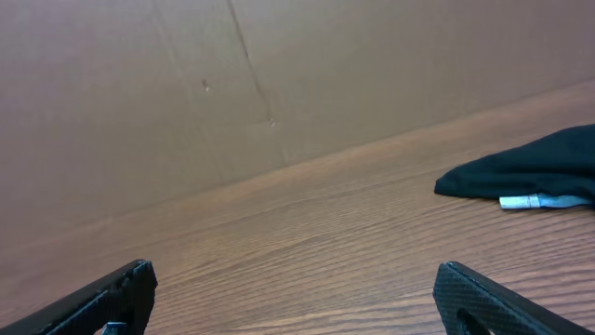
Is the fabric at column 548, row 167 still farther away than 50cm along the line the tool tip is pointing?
No
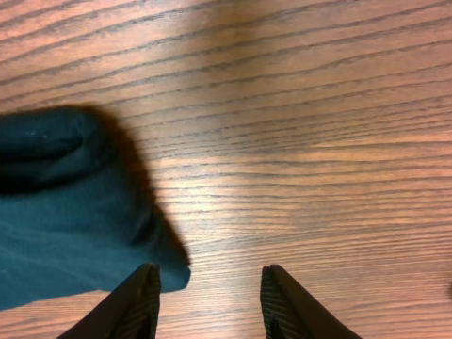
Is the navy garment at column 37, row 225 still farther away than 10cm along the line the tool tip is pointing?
No
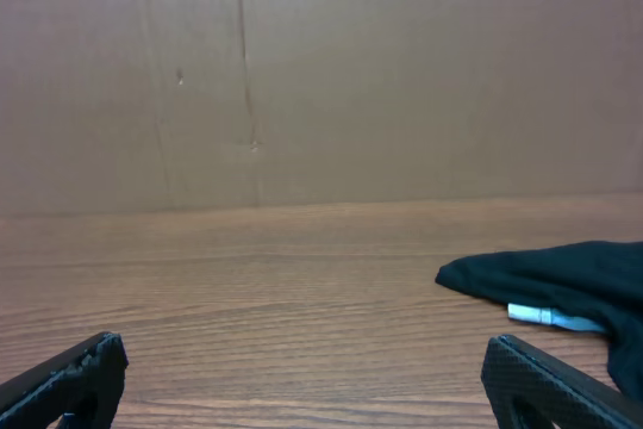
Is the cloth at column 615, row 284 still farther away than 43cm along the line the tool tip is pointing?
No
